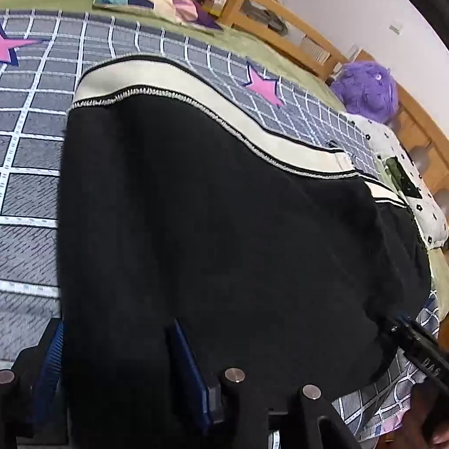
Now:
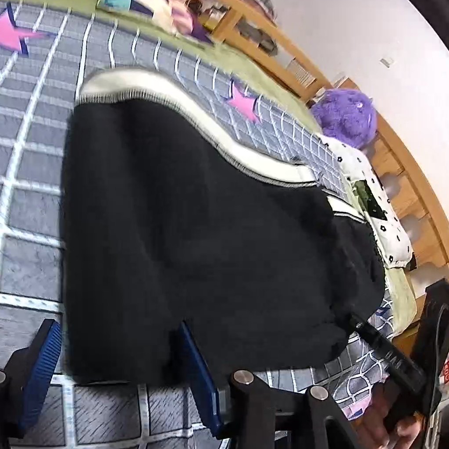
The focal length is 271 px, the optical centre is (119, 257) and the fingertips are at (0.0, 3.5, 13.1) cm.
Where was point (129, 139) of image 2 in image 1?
[133, 142]
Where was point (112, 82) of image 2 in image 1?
[109, 79]
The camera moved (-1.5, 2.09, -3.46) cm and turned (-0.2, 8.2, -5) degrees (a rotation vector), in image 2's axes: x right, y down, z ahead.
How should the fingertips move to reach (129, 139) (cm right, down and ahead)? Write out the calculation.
Match in image 1: (133, 142)
Lens distortion: small
With the camera's turn undone = (133, 142) rotated by (0.2, -8.2, 5) degrees = (104, 141)
Parallax in x = 104 - 129 = -25 px
Pixels from centre = 104 - 119 = -15 px
Depth = (focal length · move right - pixels from centre · move ahead) / parallax = (271 · (-1.5) - (-15) · (-3.46)) / (-25) = (-406.5 - 51.9) / (-25) = -458.4 / (-25) = 18.3 cm
Right of the camera ≈ 0.8 cm
Down from the camera ≈ -8.5 cm
Offset = (right, down, depth) - fingertips = (0.8, -8.5, 18.3) - (0.0, 3.5, 13.1) = (0.8, -12.0, 5.2) cm
Between the fingers? no
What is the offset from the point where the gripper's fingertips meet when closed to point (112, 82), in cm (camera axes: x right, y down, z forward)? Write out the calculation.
Match in image 1: (109, 79)
Lens distortion: too large to triangulate
Estimated depth ≈ 19.9 cm
Right of the camera ≈ -0.6 cm
Down from the camera ≈ -15.1 cm
Offset = (right, down, depth) - fingertips = (-0.6, -15.1, 19.9) - (0.0, 3.5, 13.1) = (-0.6, -18.6, 6.8) cm
Between the fingers? no
